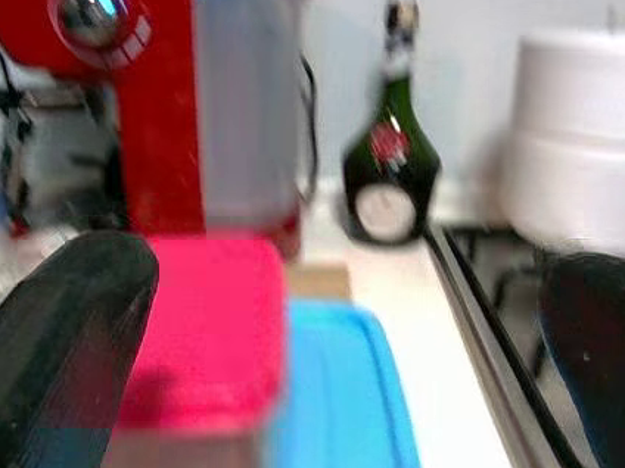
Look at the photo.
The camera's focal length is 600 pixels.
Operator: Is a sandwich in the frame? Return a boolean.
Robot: False
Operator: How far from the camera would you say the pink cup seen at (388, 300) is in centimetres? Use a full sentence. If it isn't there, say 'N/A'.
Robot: N/A
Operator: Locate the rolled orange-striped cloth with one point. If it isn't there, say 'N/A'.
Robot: N/A
